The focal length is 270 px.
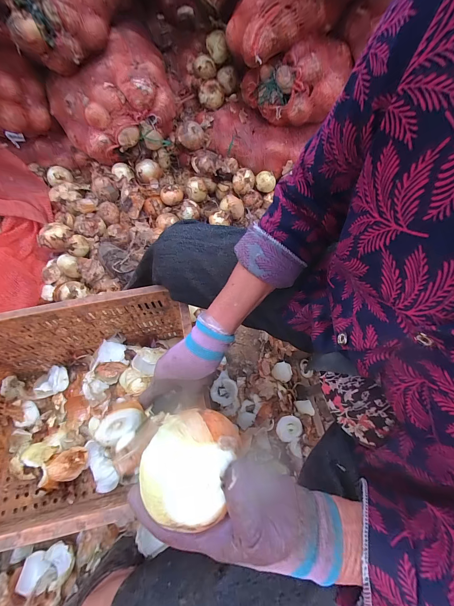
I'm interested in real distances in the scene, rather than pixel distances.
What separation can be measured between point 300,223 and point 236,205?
1.990 ft

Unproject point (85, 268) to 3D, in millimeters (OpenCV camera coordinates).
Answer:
(-388, -95, 747)

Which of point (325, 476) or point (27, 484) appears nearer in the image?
point (325, 476)

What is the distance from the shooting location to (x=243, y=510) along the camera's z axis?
0.675 ft

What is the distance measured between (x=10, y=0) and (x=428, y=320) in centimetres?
94.1

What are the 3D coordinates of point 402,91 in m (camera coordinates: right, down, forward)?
(0.107, -0.128, 0.166)

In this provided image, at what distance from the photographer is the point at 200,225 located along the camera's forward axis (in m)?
0.431

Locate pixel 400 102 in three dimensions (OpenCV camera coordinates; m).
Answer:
(0.107, -0.123, 0.167)

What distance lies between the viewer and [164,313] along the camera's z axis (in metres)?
0.589

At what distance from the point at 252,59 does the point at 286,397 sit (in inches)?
34.48

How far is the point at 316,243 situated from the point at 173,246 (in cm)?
20.5

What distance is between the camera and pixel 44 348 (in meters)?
0.610

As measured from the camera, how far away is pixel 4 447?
0.637m

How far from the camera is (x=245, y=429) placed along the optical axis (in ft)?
2.119

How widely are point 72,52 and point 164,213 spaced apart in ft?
1.310

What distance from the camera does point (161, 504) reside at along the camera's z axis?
20.4 centimetres

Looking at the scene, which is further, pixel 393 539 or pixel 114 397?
pixel 114 397

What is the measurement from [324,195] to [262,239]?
8.4cm

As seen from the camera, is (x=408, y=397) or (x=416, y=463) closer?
(x=408, y=397)

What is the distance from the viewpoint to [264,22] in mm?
650

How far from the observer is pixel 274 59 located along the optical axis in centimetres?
71.9

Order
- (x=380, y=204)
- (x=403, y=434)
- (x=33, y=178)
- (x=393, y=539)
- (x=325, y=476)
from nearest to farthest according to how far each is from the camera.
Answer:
1. (x=380, y=204)
2. (x=393, y=539)
3. (x=403, y=434)
4. (x=325, y=476)
5. (x=33, y=178)

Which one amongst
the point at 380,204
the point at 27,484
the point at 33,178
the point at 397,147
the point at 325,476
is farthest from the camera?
the point at 33,178
